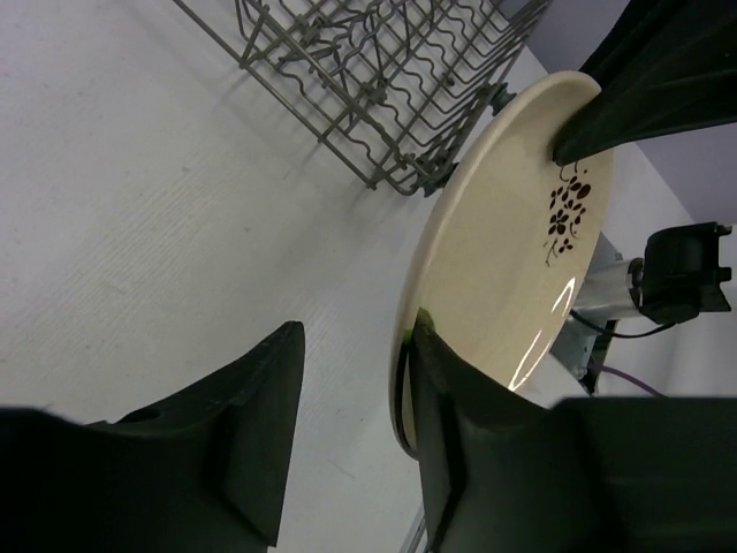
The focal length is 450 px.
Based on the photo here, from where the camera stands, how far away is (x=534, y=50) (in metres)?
0.61

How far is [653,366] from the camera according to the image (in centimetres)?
61.1

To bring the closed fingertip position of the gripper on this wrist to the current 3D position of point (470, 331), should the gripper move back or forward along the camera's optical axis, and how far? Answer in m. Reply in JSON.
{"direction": "forward", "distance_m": 0.032}

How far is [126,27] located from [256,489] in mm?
378

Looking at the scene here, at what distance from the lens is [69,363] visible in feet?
0.94

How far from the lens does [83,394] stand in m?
0.29

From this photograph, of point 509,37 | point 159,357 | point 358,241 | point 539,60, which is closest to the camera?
point 159,357

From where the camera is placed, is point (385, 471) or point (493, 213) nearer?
point (493, 213)

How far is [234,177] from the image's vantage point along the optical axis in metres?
0.36

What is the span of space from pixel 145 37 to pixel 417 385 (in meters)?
0.36

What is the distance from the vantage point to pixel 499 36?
0.56m

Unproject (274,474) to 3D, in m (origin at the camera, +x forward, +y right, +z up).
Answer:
(0.106, -0.023, -0.045)

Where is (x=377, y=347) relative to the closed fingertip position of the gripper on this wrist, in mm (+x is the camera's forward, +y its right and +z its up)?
(254, 11, -42)

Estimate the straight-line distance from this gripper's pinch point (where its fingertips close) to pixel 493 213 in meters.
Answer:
0.07

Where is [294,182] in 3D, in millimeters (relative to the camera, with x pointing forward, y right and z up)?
(388, -67, 86)

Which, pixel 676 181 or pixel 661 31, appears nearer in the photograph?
pixel 661 31

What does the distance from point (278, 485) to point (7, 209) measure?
28.8 cm

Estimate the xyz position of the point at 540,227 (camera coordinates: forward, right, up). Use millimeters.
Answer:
(195, 73, 24)

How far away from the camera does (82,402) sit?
0.940 feet

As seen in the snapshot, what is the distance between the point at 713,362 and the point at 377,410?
2.005 feet

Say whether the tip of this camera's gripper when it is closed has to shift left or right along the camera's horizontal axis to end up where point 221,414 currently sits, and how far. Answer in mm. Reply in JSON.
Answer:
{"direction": "left", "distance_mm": 19}

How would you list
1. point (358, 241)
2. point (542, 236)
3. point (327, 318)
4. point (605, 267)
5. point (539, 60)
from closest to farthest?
point (542, 236), point (327, 318), point (358, 241), point (605, 267), point (539, 60)

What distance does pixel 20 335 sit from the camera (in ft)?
0.91

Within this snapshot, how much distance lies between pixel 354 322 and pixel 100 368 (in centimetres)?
19.4

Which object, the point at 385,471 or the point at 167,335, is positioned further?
the point at 385,471

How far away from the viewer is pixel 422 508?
40.1 cm

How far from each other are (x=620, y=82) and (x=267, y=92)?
31.1 cm
